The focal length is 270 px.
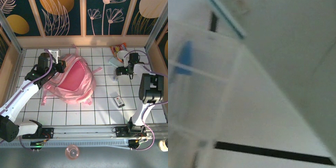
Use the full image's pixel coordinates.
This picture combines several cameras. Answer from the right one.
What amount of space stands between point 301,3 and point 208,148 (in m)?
0.082

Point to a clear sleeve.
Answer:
(173, 148)

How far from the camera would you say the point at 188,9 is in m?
0.140

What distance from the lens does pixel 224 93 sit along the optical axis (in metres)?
0.137

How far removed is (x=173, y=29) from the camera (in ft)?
0.461

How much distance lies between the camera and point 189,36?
0.459 ft

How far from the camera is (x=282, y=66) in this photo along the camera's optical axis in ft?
0.368

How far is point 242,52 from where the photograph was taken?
0.449 feet

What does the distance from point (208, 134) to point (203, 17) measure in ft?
0.195

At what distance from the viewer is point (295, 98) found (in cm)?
11.1

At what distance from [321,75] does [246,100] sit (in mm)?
42

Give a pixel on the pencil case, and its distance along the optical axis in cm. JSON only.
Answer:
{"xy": [182, 103], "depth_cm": 13.9}

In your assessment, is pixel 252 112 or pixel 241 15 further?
pixel 252 112

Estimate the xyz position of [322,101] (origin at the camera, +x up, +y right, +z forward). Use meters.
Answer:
(-0.007, 0.029, 0.110)

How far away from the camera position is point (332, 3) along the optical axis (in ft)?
0.364

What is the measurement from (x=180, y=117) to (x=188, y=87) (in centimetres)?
1.6

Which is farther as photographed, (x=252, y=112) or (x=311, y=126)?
(x=252, y=112)

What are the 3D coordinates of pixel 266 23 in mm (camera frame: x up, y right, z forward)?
(25, 6, 113)
